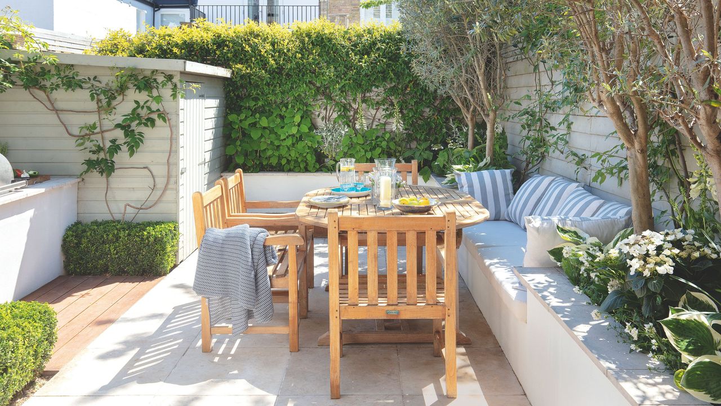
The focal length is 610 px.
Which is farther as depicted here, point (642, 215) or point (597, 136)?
point (597, 136)

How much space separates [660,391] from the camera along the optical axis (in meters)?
1.75

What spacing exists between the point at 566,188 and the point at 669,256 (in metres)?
2.21

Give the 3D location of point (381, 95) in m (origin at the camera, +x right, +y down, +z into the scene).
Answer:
(0.24, -1.27, 7.21)

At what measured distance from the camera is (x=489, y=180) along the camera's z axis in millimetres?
5234

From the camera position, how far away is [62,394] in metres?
2.92

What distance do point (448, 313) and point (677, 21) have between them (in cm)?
155

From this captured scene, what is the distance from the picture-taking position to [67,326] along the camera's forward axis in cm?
381

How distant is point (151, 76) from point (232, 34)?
2.14 m

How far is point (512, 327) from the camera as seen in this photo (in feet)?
10.6

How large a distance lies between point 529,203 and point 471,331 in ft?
4.33

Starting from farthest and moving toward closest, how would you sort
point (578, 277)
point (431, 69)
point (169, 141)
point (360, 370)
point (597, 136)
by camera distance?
point (431, 69) → point (169, 141) → point (597, 136) → point (360, 370) → point (578, 277)

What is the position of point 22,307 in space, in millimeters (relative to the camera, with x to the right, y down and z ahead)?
(-1707, 525, 3084)

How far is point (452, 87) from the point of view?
6.43 metres

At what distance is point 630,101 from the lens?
9.36ft

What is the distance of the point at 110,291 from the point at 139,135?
129cm

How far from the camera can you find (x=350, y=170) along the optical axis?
4195 mm

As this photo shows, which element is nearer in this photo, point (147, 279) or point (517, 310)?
point (517, 310)

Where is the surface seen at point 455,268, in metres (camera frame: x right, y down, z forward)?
(0.46, 0.31, 2.92)

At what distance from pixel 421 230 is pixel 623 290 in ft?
2.86

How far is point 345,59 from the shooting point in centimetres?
704

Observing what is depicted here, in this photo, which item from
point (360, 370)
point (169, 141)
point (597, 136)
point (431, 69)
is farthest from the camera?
point (431, 69)

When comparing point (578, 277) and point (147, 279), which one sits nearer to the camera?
point (578, 277)
